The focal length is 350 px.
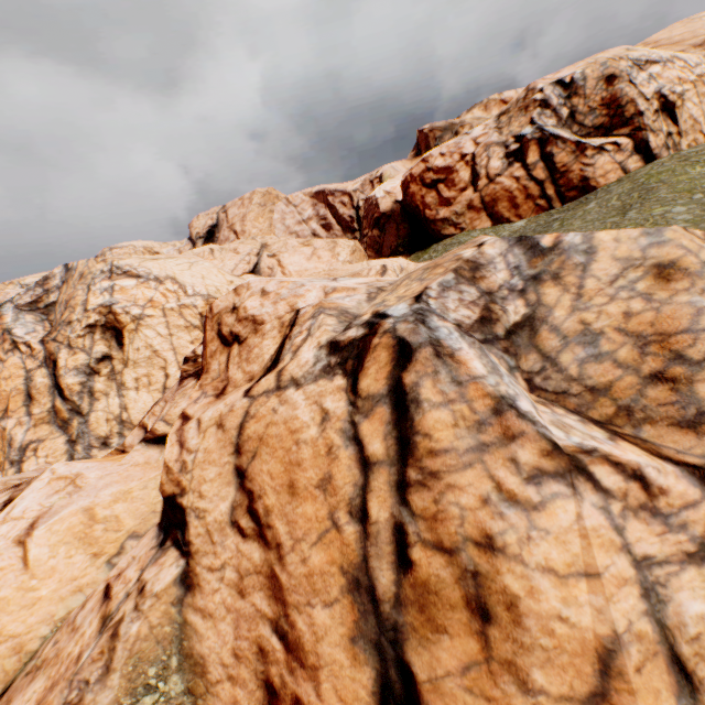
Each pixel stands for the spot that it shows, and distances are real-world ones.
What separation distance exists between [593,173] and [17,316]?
167ft

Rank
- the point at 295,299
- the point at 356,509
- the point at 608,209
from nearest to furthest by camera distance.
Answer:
1. the point at 356,509
2. the point at 295,299
3. the point at 608,209

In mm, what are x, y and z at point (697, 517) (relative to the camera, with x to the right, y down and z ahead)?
(3836, 1830, 3916)

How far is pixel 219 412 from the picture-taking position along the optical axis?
765cm

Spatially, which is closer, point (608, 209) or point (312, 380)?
point (312, 380)

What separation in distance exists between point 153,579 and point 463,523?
6.19m

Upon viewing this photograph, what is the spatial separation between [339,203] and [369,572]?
6989cm

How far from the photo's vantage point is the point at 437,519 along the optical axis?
15.5 feet

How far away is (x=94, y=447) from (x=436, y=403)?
832 inches

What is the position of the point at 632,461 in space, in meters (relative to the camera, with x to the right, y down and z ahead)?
(3.33, 1.29, 4.18)

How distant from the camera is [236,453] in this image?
6891mm

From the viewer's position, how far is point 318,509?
5.71m

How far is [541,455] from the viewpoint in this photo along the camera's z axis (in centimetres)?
441

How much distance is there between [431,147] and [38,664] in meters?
72.1

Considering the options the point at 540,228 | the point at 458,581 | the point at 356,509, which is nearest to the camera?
the point at 458,581

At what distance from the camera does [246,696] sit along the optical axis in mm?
5887

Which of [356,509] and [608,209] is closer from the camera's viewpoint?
[356,509]

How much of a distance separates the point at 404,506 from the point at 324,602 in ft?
6.66

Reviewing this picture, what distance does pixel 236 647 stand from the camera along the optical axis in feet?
20.1

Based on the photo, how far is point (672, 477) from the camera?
4.02 meters

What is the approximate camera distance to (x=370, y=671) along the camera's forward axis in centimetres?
483

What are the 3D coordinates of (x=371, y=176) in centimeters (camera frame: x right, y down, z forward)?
(353, -3215, 6450)

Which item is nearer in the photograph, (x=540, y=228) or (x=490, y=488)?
(x=490, y=488)
